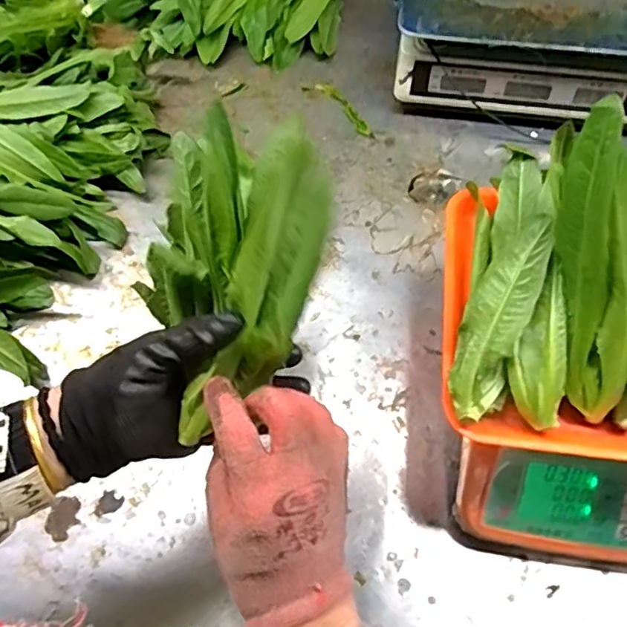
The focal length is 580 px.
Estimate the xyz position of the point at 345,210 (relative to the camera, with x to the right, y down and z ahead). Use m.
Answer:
(0.037, -0.117, 0.655)

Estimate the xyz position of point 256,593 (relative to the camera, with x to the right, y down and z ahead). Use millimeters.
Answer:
(-31, 151, 311)

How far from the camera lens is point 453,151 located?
0.698m

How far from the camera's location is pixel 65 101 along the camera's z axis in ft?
2.090

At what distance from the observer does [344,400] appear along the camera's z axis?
553 millimetres

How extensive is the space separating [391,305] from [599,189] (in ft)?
0.859

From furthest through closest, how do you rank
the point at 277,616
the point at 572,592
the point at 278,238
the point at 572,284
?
the point at 572,592
the point at 572,284
the point at 278,238
the point at 277,616

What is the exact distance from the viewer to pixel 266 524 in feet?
0.979

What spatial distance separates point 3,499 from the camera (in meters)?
0.338

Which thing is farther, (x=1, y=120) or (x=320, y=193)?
(x=1, y=120)

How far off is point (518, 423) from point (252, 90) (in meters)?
0.558

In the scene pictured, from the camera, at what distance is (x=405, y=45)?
674 mm

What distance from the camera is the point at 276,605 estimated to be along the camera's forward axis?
308mm

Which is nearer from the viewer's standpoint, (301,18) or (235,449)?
(235,449)

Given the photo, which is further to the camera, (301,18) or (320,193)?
(301,18)

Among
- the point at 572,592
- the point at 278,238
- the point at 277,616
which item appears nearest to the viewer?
the point at 277,616

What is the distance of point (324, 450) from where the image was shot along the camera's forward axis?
1.094 ft

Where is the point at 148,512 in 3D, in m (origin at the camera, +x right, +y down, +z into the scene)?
(-0.145, 0.175, 0.508)

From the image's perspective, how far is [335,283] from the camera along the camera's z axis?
613 millimetres

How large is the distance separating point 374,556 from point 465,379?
18.7 centimetres

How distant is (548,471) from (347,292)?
0.261m

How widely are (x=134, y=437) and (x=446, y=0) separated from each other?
612 millimetres

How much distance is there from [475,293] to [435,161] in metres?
0.317
